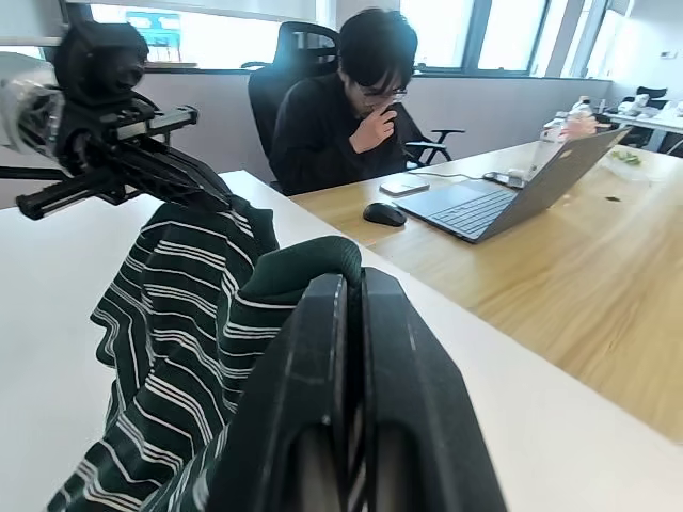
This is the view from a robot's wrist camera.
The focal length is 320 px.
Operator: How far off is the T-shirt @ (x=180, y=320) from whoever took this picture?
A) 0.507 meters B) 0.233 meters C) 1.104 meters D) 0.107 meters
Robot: B) 0.233 meters
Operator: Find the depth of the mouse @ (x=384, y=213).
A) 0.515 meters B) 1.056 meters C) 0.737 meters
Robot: C) 0.737 meters
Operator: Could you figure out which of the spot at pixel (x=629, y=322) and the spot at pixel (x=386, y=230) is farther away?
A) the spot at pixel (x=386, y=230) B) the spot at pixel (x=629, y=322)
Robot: A) the spot at pixel (x=386, y=230)
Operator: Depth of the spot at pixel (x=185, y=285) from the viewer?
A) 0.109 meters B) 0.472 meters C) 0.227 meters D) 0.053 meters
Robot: C) 0.227 meters
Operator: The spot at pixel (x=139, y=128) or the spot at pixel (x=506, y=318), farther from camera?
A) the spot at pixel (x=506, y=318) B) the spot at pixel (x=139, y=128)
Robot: A) the spot at pixel (x=506, y=318)
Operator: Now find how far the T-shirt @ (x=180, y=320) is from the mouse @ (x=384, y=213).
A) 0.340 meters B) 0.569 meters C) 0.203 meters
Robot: B) 0.569 meters
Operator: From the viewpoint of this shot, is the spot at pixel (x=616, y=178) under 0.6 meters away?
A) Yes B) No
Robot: B) No
